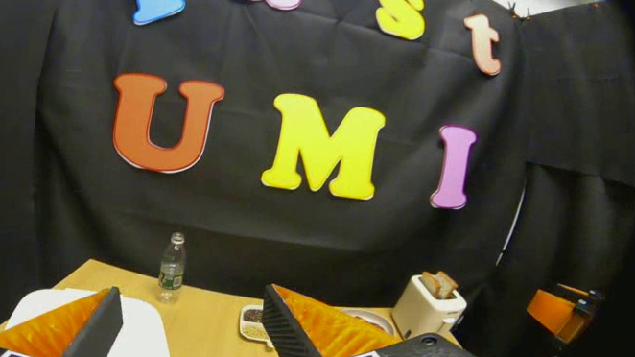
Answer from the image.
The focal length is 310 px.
1. Give me the range from the camera to point (241, 77). Measure in m.
0.817 m
2. From where the camera stands, is point (375, 202) or point (131, 170) closer?
Point (131, 170)
3. what's the real distance point (76, 128) to point (131, 170)
Measure in m.
0.239 m
4. Camera distance of point (247, 277)? Measure in m.
0.883 m
5. What depth does the camera see point (214, 287) at? Measure in m.
0.862 m
